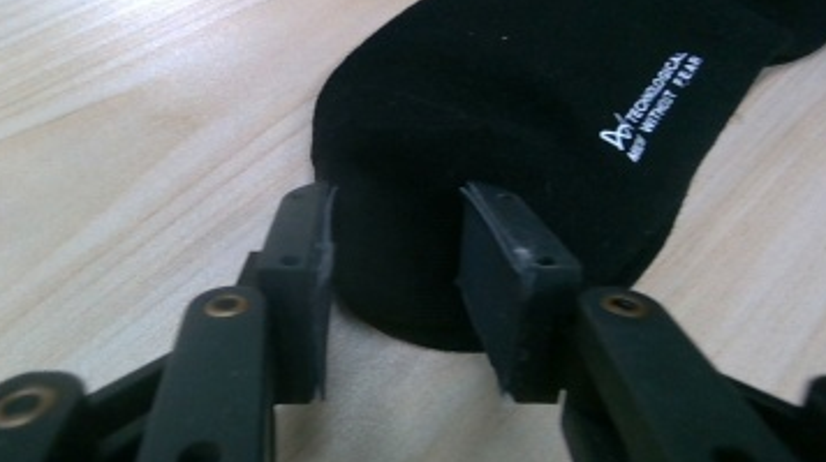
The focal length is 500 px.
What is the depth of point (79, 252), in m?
0.11
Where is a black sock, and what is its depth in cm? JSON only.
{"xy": [551, 84], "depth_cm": 11.9}
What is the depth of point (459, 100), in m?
0.12
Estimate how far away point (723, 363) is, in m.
0.11
